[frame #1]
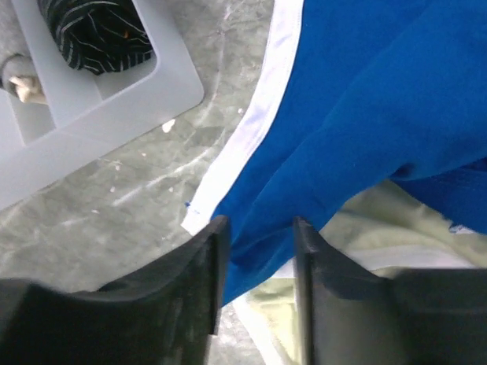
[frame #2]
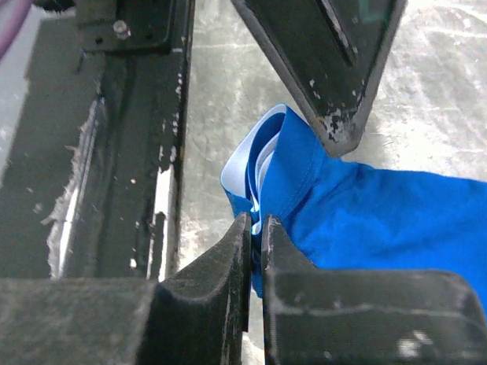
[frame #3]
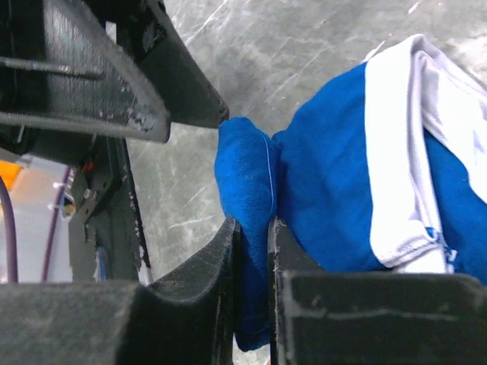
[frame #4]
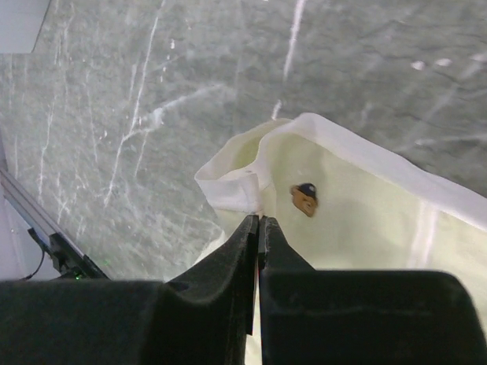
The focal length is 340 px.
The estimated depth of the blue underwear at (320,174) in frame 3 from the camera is 140 millimetres.
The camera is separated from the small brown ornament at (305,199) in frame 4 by 206 millimetres.
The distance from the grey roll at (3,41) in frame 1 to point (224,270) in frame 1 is 198 millimetres.
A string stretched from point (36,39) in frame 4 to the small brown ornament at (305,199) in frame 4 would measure 370 millimetres.
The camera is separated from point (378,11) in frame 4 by 153 millimetres.
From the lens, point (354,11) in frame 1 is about 198 millimetres away.
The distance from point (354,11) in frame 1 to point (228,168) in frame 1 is 121 millimetres.
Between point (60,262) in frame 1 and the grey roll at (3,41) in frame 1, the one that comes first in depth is the grey roll at (3,41) in frame 1.
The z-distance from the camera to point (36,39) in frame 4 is 398 millimetres.
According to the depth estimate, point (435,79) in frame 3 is 122 millimetres from the camera.
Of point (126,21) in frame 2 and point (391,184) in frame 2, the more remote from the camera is point (126,21) in frame 2.
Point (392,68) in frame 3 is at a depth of 126 millimetres.
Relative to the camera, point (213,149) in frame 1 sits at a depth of 230 millimetres.
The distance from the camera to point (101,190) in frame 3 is 355 millimetres.
